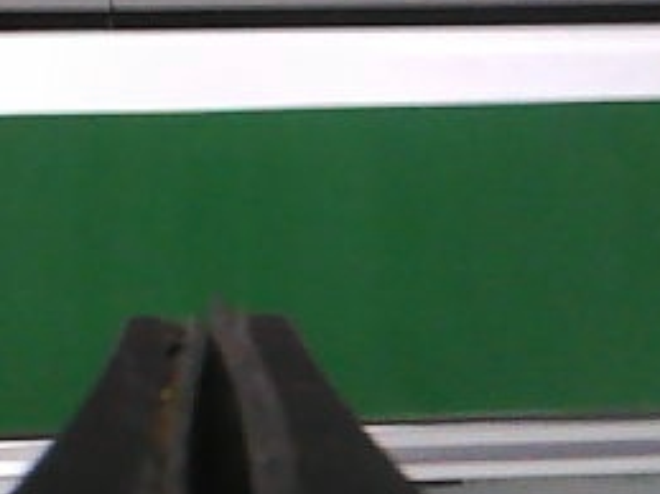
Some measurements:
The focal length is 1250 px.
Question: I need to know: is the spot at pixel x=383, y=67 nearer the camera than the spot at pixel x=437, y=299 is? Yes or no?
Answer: No

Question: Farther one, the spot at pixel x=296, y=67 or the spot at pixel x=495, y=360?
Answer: The spot at pixel x=296, y=67

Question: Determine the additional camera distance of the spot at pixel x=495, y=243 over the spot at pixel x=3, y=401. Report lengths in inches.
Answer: 2.7 inches

